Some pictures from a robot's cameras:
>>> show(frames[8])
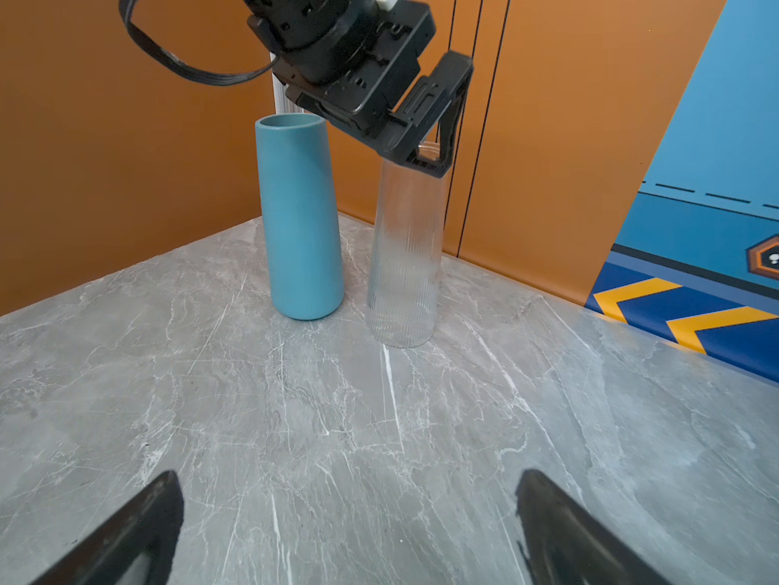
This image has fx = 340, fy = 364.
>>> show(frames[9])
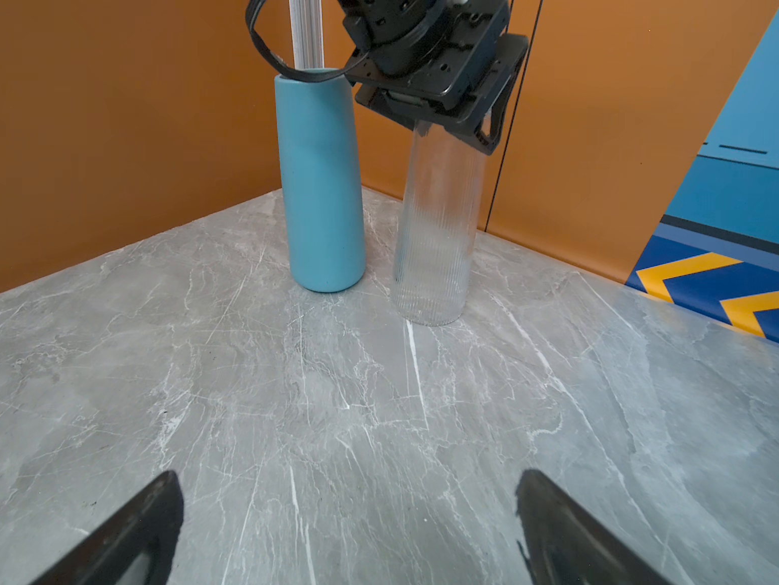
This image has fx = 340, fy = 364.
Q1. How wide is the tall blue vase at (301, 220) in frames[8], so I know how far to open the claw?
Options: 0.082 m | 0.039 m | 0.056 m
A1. 0.082 m

